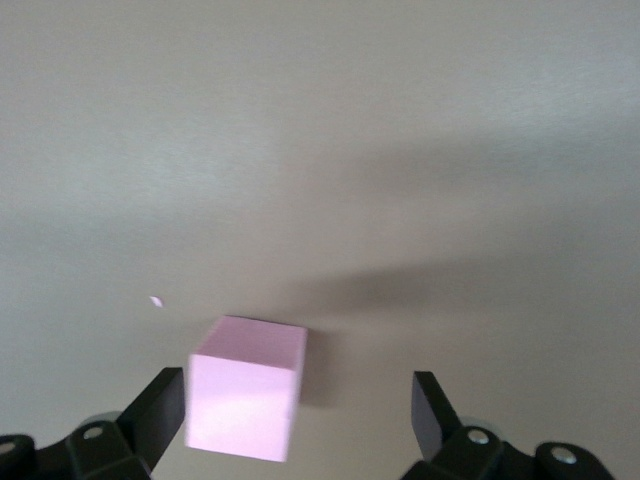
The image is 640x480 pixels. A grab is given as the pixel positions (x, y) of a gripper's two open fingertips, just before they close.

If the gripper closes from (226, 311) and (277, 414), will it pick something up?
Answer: No

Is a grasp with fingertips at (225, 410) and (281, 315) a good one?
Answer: No

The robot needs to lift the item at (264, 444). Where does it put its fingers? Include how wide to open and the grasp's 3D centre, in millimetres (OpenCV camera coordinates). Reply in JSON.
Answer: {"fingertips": [[186, 364], [315, 387]], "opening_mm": 86, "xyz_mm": [-48, 87, 254]}

